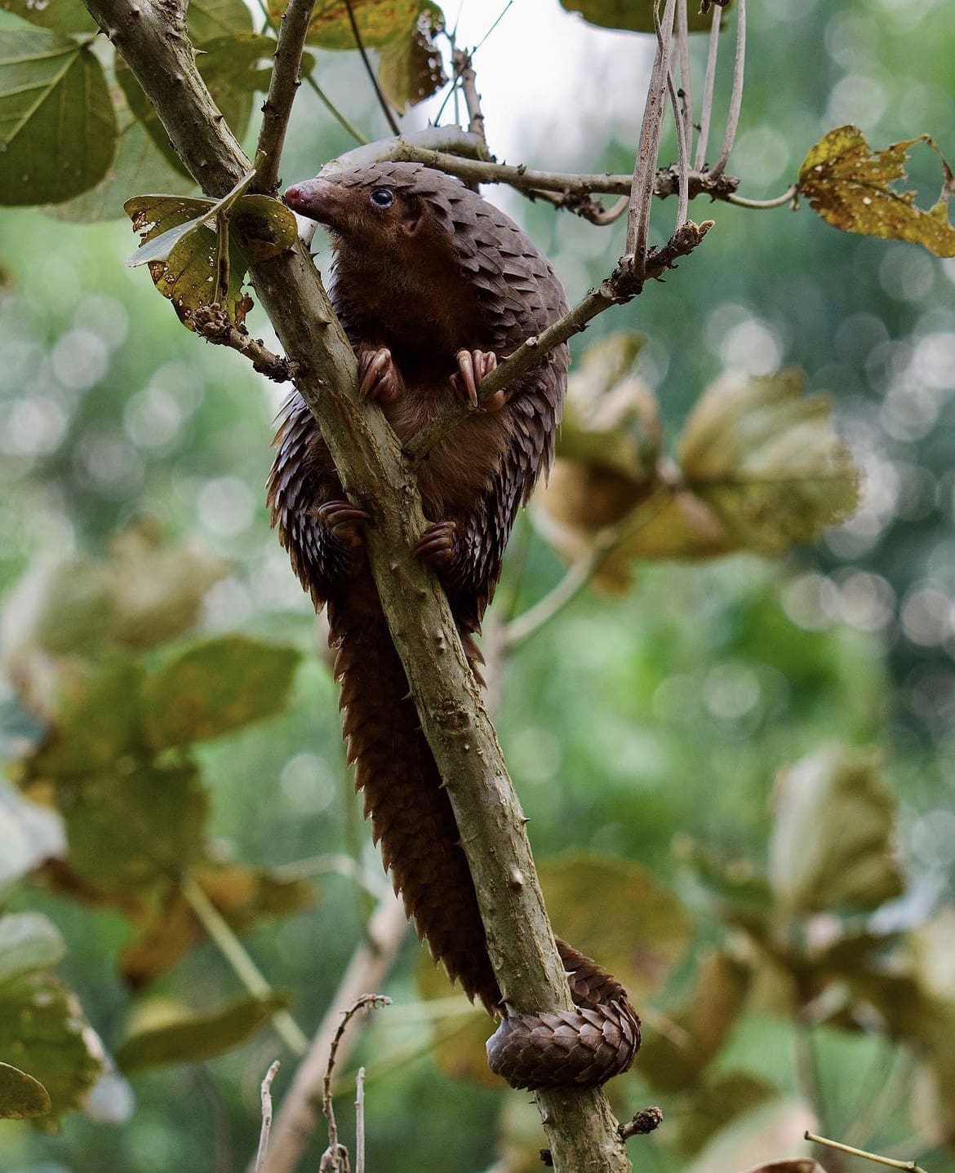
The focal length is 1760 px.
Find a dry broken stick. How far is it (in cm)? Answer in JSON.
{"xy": [241, 343], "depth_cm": 97.0}
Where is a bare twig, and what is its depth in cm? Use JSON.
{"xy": [566, 326], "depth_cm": 96.8}
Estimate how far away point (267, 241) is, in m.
1.013
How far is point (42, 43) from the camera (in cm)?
122.4
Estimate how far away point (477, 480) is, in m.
1.164
